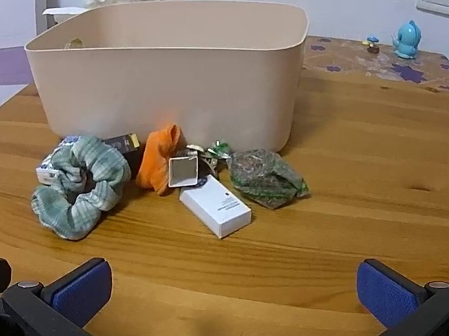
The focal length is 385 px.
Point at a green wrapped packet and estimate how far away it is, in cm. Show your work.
Location: (268, 175)
Opposite edges: (236, 151), (290, 203)
Span in the image = √((290 − 236)² + (203 − 151)²) = 75 px
Actual span ≈ 6.8 cm
Depth = focal length × actual span ÷ span in the image = 385 × 6.8 ÷ 75 = 34.9 cm
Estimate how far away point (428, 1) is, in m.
0.65
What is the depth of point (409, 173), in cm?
37.4
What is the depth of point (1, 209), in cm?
32.7
